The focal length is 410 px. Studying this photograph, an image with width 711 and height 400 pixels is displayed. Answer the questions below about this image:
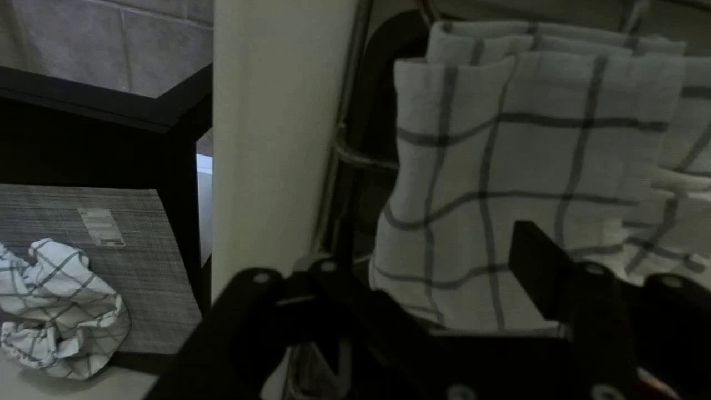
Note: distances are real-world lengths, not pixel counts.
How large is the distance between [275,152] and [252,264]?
3.94 inches

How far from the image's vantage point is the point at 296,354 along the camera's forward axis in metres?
0.37

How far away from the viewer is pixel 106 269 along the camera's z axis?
0.57 m

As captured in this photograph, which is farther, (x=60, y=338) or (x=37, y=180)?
(x=60, y=338)

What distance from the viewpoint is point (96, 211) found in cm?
52.0

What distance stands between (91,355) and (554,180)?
0.74 m

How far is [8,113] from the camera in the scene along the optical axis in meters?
0.46

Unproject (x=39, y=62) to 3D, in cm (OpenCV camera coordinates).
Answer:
(-94.3, -41.3, 121.1)

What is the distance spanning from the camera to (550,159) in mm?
177

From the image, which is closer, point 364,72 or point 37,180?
point 364,72

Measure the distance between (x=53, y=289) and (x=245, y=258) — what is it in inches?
16.09

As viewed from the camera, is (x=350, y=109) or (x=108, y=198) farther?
(x=108, y=198)

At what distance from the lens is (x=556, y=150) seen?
0.570 feet

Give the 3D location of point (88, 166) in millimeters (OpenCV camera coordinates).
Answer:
(-319, -42, 484)

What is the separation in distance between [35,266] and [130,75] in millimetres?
836

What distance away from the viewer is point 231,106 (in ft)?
0.78

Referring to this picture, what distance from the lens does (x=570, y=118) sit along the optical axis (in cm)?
16.5
